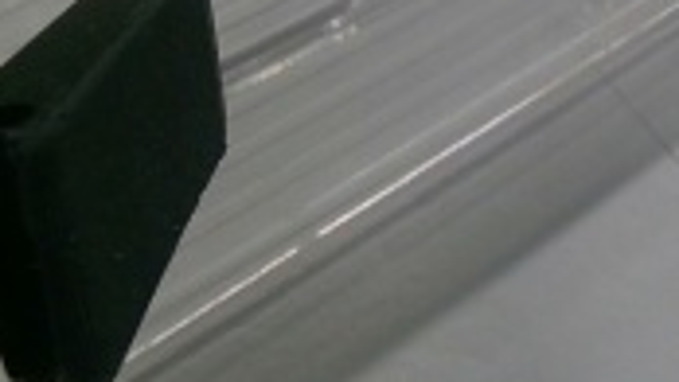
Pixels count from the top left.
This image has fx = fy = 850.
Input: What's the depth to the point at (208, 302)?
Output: ~169 millimeters
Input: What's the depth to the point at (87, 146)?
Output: ~78 millimeters
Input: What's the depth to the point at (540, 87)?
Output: ~184 millimeters
